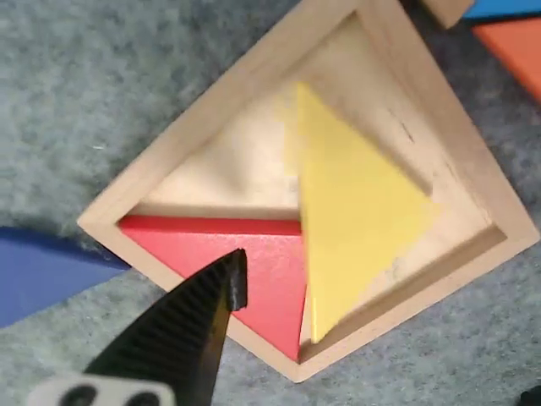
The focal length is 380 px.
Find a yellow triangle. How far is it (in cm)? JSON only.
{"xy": [363, 211], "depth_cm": 13.8}
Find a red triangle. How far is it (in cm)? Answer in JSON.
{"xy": [187, 244], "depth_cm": 14.2}
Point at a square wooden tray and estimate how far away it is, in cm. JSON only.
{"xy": [357, 51], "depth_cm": 11.9}
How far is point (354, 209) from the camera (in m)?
0.137
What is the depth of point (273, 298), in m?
0.156
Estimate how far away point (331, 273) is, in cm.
14.7
